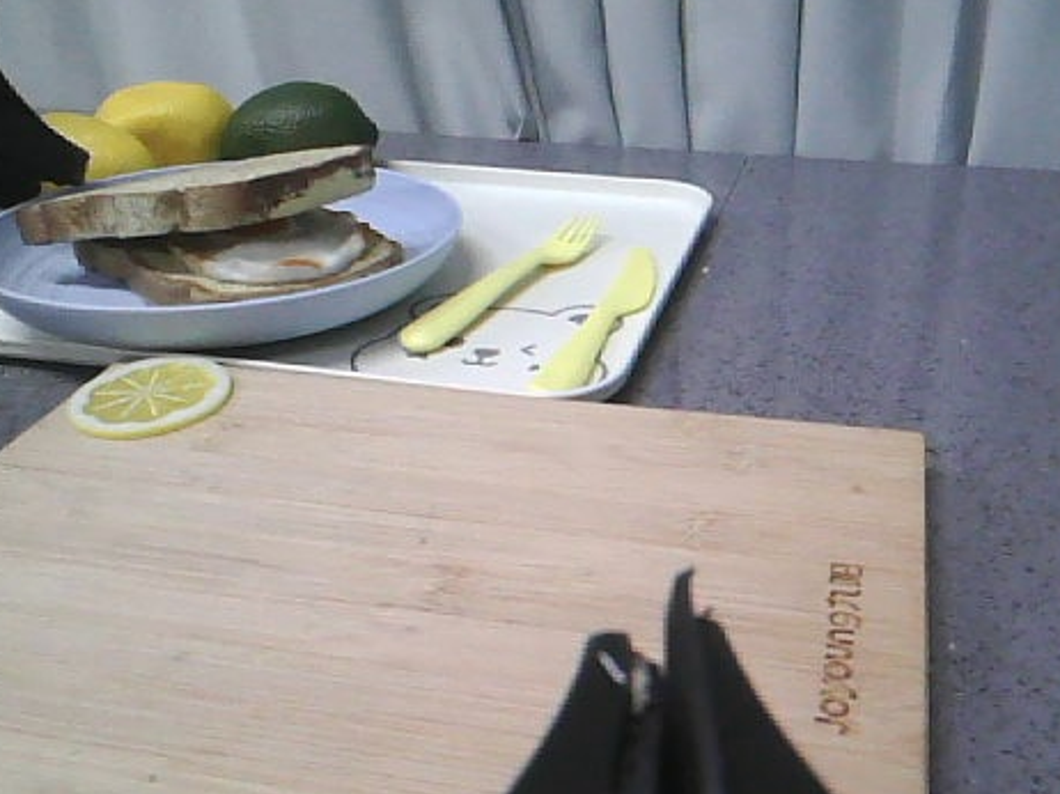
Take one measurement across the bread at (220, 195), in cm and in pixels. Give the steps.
True span ≈ 16.5 cm
Edge pixels: (17, 223), (374, 174)
Span in pixels = √((374 − 17)² + (223 − 174)²) = 360 px
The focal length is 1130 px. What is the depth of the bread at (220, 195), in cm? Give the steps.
Depth = focal length × true span ÷ span in pixels = 1130 × 16.5 ÷ 360 = 51.8 cm
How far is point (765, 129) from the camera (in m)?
0.75
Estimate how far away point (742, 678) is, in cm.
10.0
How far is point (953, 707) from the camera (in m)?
0.32
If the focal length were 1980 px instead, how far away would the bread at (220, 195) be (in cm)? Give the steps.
Depth = focal length × true span ÷ span in pixels = 1980 × 16.5 ÷ 360 = 90.8 cm
